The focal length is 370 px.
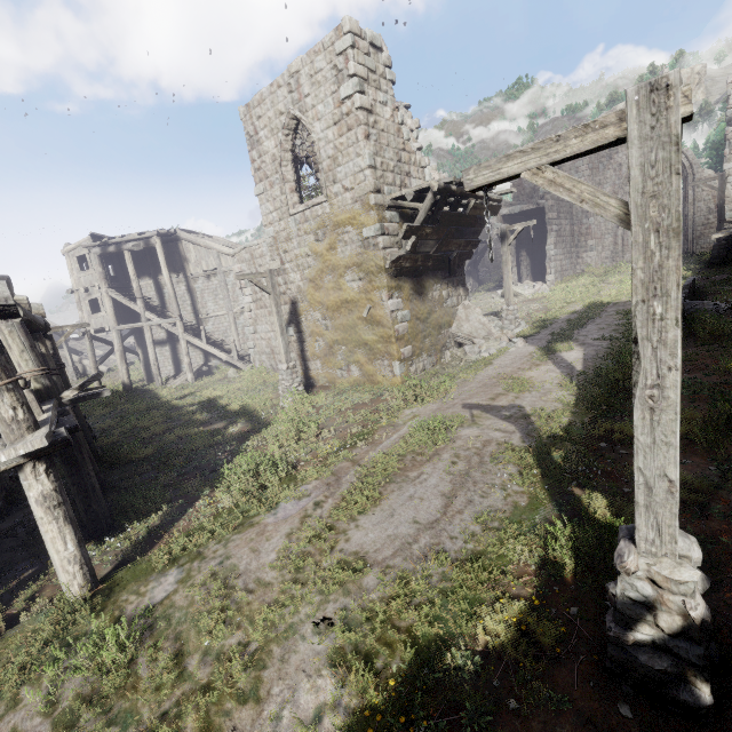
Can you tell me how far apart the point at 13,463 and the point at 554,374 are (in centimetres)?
1193

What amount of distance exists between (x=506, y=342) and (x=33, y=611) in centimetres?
1472

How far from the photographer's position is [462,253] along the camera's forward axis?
1509 centimetres

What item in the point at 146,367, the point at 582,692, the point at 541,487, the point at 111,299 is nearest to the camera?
the point at 582,692

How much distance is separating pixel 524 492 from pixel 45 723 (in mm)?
6581

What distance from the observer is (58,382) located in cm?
920

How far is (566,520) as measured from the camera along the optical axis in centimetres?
534

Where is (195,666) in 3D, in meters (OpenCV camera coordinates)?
(-1.91, 3.35, 4.08)

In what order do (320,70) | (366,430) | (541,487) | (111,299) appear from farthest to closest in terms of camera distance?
(111,299) > (320,70) > (366,430) > (541,487)

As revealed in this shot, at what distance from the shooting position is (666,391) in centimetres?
275

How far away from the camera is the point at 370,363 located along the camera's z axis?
532 inches

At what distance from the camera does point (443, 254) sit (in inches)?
542

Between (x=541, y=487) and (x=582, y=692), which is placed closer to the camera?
(x=582, y=692)

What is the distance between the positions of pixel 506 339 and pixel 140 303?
2275 cm

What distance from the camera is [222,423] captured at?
14.3 meters

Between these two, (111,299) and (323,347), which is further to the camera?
(111,299)

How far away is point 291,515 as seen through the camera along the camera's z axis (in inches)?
259

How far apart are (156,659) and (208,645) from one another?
0.61 metres

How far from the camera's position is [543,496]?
230 inches

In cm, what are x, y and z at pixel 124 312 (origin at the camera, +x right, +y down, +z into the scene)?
(-1688, -371, 2555)

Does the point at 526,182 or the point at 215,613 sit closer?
the point at 215,613

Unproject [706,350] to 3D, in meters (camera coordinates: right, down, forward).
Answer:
(9.59, -0.44, 10.32)

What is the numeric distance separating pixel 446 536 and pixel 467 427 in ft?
12.3
